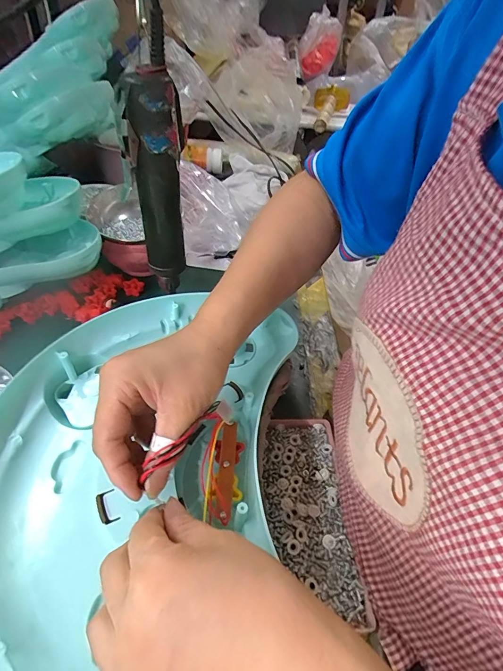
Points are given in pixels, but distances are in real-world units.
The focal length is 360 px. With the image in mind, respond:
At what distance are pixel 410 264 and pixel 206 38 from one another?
38.12 inches

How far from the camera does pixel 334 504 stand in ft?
0.968

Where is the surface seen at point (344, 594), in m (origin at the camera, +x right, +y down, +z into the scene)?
(0.065, 0.180, 0.253)

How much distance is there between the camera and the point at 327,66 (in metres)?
1.010

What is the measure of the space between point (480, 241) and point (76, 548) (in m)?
0.280

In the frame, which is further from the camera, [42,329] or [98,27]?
[98,27]

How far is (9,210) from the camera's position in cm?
34.4

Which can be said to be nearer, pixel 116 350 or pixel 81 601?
pixel 81 601

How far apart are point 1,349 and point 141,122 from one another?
0.913 feet

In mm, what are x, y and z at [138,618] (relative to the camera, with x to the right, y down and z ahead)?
(-46, 115, 148)

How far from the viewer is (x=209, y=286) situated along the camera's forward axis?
0.542 m

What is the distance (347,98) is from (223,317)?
3.312 ft

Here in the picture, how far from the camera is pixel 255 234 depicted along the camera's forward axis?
12.42 inches

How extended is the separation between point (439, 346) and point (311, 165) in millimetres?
220

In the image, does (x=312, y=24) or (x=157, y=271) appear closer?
(x=157, y=271)

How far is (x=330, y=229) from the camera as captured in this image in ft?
1.111

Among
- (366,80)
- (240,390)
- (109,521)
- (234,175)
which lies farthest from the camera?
(366,80)

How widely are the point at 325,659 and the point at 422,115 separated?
29.3 centimetres

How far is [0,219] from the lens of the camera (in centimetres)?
34.7

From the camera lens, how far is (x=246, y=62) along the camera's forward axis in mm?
826

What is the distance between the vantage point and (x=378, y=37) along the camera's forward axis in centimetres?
140.2

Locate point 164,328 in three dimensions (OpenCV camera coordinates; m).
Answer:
(-0.088, -0.007, 0.369)

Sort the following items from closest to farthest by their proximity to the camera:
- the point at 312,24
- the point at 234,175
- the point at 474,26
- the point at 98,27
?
the point at 474,26 → the point at 98,27 → the point at 234,175 → the point at 312,24
